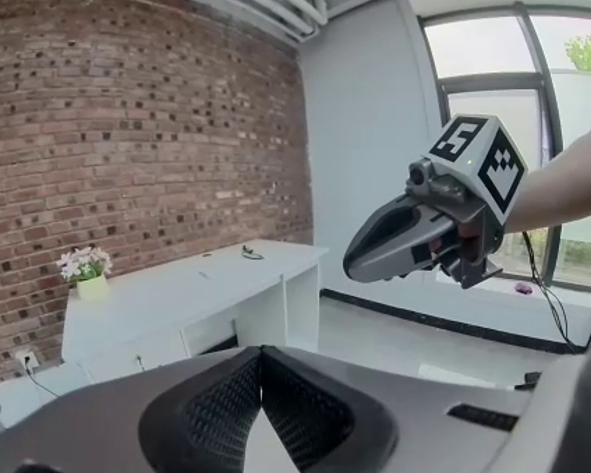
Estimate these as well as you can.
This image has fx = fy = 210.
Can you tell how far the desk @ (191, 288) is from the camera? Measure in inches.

Estimated at 28.8 inches.

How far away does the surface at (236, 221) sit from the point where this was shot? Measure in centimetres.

That's 142.2 centimetres.

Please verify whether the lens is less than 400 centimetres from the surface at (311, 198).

yes

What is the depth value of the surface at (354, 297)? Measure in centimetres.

203.2 centimetres, roughly.

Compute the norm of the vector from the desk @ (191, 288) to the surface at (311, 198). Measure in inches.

Approximately 62.3 inches.

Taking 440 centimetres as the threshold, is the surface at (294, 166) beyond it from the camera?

no

